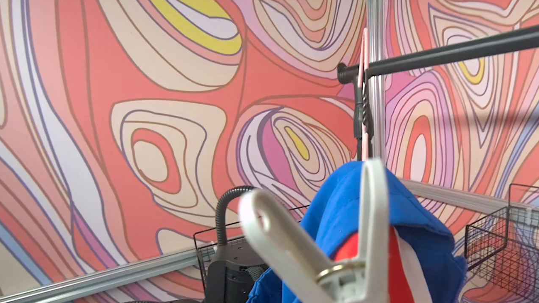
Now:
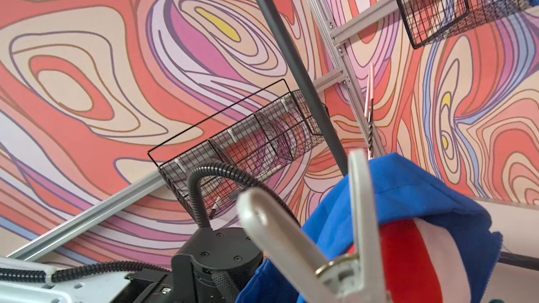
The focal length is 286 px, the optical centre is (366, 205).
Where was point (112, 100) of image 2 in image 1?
[184, 179]
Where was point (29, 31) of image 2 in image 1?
[148, 108]
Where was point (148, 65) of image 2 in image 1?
[228, 159]
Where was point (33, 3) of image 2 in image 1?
[163, 90]
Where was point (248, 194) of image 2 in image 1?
moved
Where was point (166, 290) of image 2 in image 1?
moved
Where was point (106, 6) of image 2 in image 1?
[218, 107]
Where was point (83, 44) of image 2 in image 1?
[185, 130]
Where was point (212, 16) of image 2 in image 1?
[295, 136]
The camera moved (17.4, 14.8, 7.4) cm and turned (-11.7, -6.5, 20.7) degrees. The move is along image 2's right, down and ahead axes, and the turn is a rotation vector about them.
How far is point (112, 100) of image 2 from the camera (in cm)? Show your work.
Match in image 1: (184, 179)
Lens distortion: small, but non-square pixels can throw off triangulation
Estimated depth ≈ 57.7 cm
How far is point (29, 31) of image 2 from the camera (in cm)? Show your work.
Match in image 1: (148, 108)
Lens distortion: small, but non-square pixels can throw off triangulation
Estimated depth ≈ 50.4 cm
